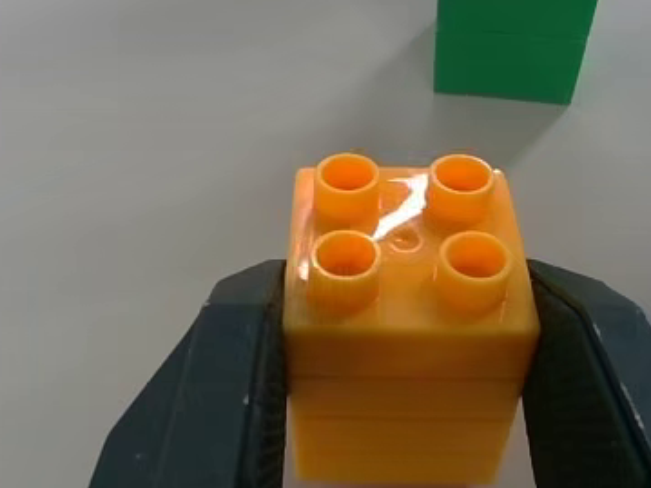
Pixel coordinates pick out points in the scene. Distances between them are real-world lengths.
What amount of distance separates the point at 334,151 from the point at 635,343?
0.090m

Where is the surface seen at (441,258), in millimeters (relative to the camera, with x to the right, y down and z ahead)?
(14, 2, 83)

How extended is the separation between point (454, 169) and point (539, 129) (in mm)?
58

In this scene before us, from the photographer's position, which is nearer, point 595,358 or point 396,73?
point 595,358

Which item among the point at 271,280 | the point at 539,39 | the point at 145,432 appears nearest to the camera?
the point at 145,432

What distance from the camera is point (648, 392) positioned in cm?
6.5

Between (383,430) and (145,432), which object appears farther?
(383,430)

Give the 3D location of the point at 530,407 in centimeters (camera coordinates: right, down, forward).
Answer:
(2.7, 2.1, 9.3)

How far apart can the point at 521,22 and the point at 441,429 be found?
8.4 cm

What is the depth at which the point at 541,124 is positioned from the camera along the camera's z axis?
149 mm

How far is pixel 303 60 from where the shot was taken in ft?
0.555

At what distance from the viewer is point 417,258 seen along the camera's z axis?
0.091 metres

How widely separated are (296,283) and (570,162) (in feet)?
0.248

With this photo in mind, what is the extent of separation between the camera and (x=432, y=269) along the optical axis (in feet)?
0.294

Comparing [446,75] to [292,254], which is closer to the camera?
[292,254]

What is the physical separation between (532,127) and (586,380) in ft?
0.283

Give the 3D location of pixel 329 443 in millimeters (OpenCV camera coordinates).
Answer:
(1, 29, 102)

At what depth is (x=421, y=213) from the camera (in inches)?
3.84

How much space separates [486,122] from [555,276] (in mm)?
70

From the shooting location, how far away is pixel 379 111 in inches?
6.19

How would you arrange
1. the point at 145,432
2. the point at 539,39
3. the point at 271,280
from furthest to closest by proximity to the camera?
the point at 539,39 > the point at 271,280 > the point at 145,432

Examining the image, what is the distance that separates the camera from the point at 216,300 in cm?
8.5

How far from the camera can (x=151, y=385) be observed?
70 millimetres
